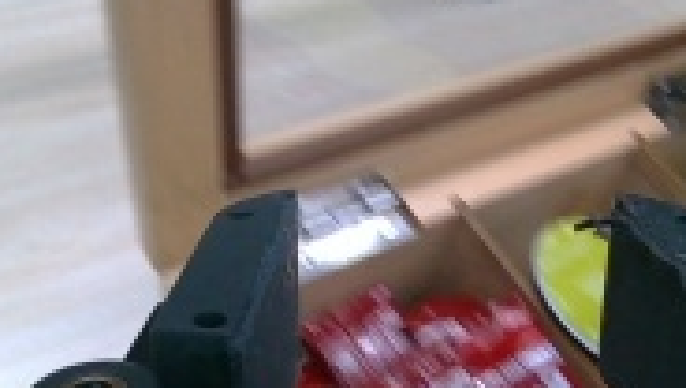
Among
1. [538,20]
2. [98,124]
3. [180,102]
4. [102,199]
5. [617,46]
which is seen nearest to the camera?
[180,102]

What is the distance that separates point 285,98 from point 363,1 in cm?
8.6

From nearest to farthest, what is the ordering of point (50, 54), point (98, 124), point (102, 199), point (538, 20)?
point (102, 199)
point (98, 124)
point (50, 54)
point (538, 20)

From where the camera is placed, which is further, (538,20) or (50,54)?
(538,20)

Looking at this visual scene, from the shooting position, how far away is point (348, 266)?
20.9 cm

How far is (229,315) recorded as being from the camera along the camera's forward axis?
2.97 inches

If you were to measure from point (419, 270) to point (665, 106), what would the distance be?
0.101m

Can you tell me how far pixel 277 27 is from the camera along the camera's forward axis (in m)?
0.380

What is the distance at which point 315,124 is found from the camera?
20.6cm

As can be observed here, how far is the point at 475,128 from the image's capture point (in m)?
0.223

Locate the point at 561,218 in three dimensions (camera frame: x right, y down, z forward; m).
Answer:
(0.067, 0.008, 0.246)

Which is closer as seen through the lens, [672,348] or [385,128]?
[672,348]

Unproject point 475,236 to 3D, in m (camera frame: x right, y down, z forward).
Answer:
(0.035, 0.012, 0.214)

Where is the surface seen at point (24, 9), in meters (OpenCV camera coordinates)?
(-0.139, -0.081, 0.365)

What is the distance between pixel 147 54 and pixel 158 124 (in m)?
0.017

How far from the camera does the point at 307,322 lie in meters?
0.215

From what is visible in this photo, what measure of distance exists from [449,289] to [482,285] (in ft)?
0.053

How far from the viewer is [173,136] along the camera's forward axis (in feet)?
0.582

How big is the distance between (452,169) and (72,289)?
0.442 ft

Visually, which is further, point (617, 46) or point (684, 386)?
point (617, 46)

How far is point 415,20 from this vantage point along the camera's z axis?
0.399 m

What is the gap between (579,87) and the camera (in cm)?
23.6

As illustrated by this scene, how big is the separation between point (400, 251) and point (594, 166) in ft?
0.228
